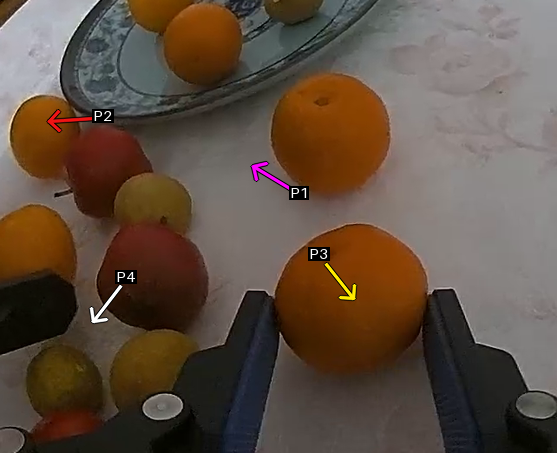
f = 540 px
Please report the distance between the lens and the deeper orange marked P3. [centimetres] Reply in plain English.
The camera is 10.9 centimeters from the deeper orange marked P3.
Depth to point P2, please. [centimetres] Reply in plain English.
Estimated at 20.4 centimeters.
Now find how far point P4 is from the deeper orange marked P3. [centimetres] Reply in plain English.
Around 9.8 centimeters.
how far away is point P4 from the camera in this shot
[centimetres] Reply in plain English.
16.8 centimeters, roughly.
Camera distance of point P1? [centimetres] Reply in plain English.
Its depth is about 18.2 centimeters.
